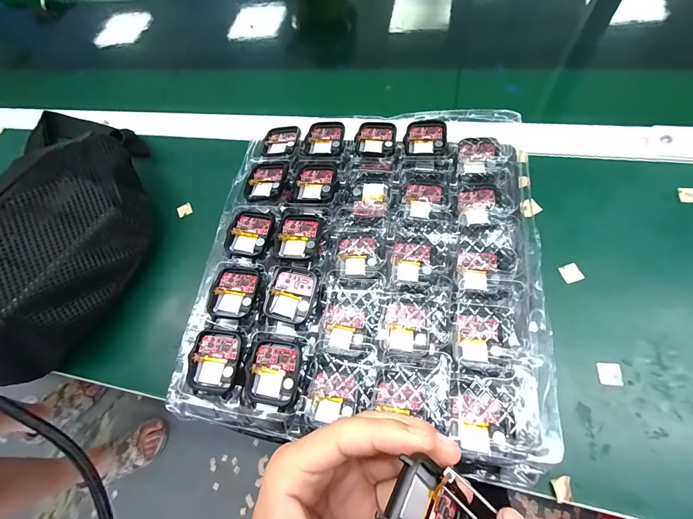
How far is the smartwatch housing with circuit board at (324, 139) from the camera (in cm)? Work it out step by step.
Edges: (304, 139), (343, 139)
True size ≈ 3.9 cm
Apparent size = 343 − 304 = 39 px
Focal length ≈ 320 px
Depth = focal length × true size ÷ apparent size = 320 × 3.9 ÷ 39 = 32.0 cm
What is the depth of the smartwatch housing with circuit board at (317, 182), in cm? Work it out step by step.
Edges: (295, 183), (334, 183)
True size ≈ 3.6 cm
Apparent size = 334 − 295 = 39 px
Depth = focal length × true size ÷ apparent size = 320 × 3.6 ÷ 39 = 29.5 cm
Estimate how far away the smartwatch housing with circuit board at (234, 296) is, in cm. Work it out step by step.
Edges: (211, 294), (256, 294)
True size ≈ 3.7 cm
Apparent size = 256 − 211 = 45 px
Depth = focal length × true size ÷ apparent size = 320 × 3.7 ÷ 45 = 26.3 cm
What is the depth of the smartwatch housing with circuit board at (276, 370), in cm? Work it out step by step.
Edges: (273, 341), (273, 406)
True size ≈ 4.7 cm
Apparent size = 406 − 341 = 65 px
Depth = focal length × true size ÷ apparent size = 320 × 4.7 ÷ 65 = 23.1 cm
